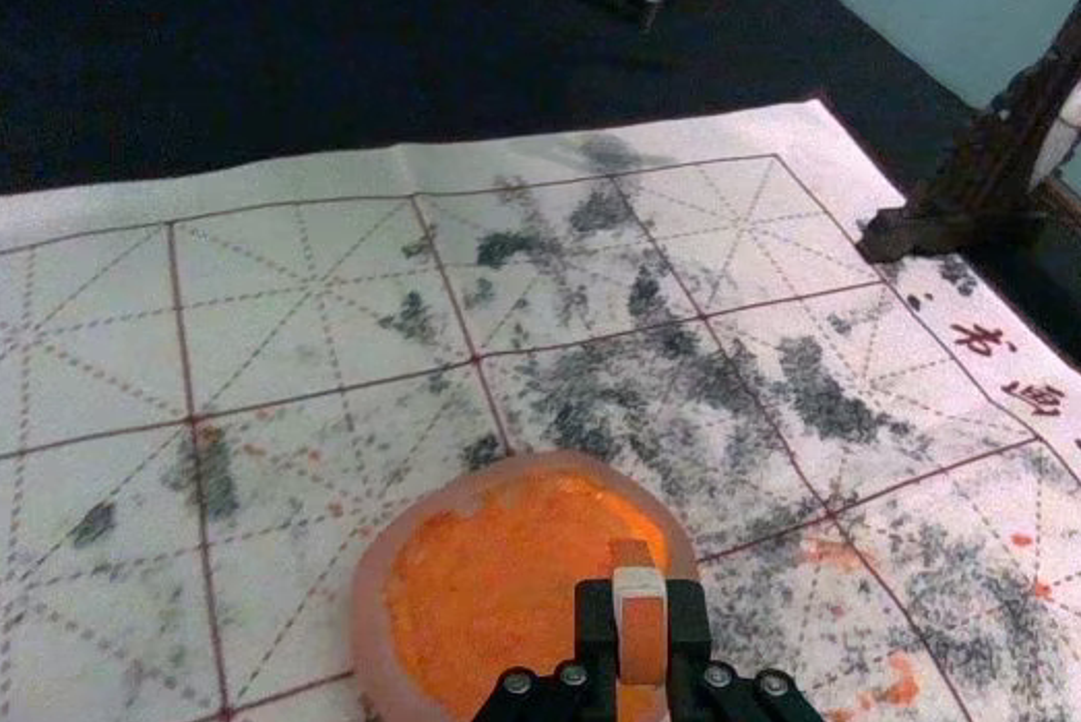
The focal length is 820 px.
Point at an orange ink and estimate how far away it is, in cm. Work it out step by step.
Pixel: (492, 594)
Opposite edges: (405, 671), (607, 491)
Size in pixels = sqrt((607 - 405)**2 + (671 - 491)**2) = 271 px
Actual size ~ 8.1 cm
Distance from the camera = focal length * actual size / size in pixels = 820 * 8.1 / 271 = 24.5 cm
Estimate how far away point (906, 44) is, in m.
0.543
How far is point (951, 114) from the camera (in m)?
0.489
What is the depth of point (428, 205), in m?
0.363
